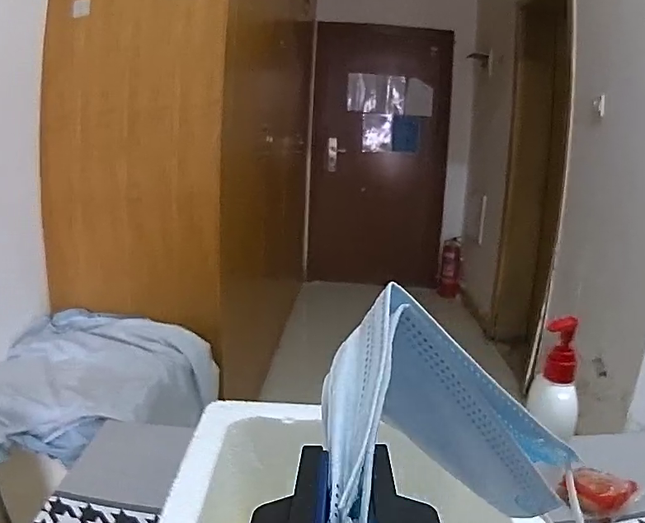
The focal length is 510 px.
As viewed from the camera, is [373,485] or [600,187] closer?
[373,485]

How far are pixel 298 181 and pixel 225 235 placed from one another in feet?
6.367

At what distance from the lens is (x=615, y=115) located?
151.0 centimetres

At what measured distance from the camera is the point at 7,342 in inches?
48.54

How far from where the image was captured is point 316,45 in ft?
11.901

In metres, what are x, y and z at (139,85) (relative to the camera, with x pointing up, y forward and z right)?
(0.508, 1.309, -0.511)

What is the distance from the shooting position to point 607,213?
1581 millimetres

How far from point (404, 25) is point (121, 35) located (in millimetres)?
2815

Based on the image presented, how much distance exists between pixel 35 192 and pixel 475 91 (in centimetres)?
313.7

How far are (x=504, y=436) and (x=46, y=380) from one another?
125.2 centimetres

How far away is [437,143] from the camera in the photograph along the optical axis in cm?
373.1

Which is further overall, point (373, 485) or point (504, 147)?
point (504, 147)

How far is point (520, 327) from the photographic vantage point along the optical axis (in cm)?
280.5

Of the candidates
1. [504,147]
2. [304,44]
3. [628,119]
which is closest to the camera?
[628,119]

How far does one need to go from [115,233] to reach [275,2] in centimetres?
119.0

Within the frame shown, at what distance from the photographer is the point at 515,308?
2795 mm

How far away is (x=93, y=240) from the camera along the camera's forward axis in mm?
1418

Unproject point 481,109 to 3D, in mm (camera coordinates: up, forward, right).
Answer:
(1105, 3392, 1110)

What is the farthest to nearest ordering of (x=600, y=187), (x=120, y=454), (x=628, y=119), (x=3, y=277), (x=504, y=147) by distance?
(x=504, y=147) > (x=600, y=187) > (x=628, y=119) > (x=3, y=277) > (x=120, y=454)

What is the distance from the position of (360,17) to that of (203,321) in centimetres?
301.0

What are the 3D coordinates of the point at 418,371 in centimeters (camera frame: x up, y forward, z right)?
(-3.0, 13.7, 2.7)

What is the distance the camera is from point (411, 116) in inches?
145.59

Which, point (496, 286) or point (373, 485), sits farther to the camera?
point (496, 286)
